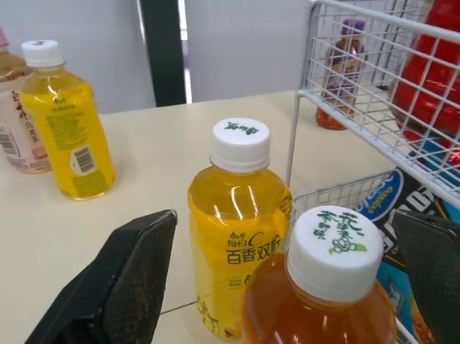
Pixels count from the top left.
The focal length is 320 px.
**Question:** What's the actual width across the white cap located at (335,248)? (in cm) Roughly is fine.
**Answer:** 3 centimeters

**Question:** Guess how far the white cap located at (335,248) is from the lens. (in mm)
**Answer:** 96 millimeters

